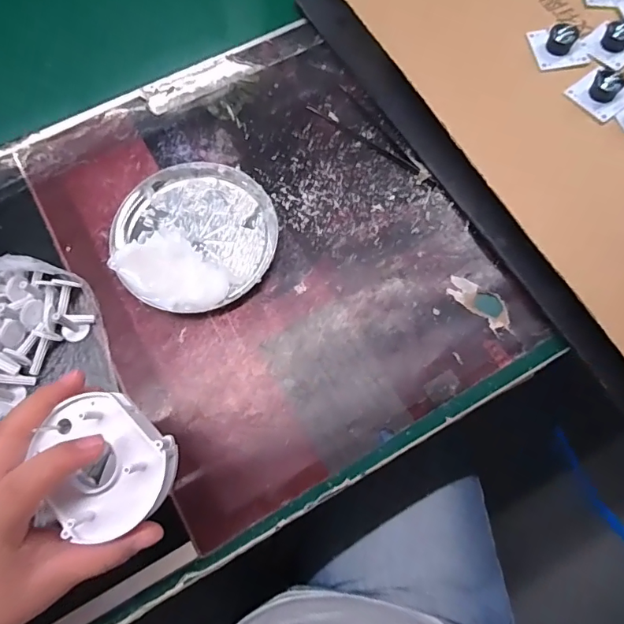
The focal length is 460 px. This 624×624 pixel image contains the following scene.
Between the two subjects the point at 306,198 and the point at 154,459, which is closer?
the point at 154,459

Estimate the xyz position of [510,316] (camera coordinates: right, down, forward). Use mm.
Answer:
(150, 3, 349)

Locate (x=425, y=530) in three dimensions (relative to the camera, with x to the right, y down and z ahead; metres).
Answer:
(0.112, 0.215, 0.454)

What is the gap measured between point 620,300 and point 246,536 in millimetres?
330

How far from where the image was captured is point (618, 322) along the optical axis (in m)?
0.360

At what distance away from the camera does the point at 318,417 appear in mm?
328

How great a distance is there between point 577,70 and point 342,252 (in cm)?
25.1

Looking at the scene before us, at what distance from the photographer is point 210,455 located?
32.1cm

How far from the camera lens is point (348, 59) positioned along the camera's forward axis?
1.407 ft

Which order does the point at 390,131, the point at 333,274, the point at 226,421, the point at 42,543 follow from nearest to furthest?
1. the point at 42,543
2. the point at 226,421
3. the point at 333,274
4. the point at 390,131

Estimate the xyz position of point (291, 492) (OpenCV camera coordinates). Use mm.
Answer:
(-14, 122, 311)

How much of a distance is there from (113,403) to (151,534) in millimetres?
69

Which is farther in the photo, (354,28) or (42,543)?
(354,28)

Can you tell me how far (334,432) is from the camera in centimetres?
32.3

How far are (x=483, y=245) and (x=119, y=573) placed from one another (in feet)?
1.144

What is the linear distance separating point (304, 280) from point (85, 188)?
7.91 inches

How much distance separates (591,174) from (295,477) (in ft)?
1.102

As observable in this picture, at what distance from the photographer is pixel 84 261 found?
36.5 centimetres

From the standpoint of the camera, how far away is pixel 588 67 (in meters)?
0.386

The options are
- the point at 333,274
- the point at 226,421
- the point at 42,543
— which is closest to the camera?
the point at 42,543

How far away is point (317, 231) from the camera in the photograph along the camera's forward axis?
0.376 m

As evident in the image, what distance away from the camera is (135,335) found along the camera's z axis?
348 mm

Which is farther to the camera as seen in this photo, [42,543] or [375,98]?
[375,98]
